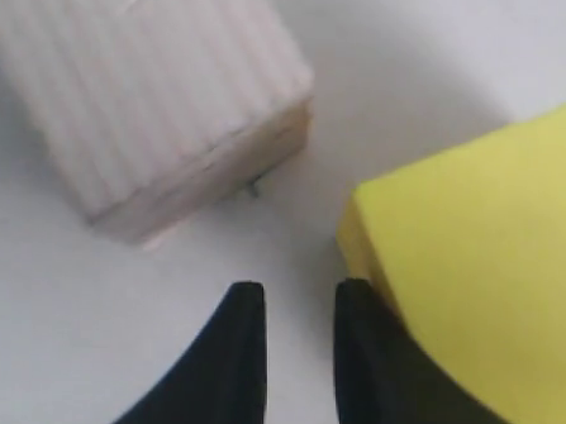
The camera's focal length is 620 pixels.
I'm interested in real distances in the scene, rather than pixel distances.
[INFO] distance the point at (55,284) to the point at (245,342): 9.0 centimetres
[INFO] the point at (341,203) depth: 16.7 centimetres
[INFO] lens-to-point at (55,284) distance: 16.6 centimetres
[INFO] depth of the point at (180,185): 13.1 centimetres
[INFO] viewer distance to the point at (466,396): 8.0 centimetres
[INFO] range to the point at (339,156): 16.8 centimetres
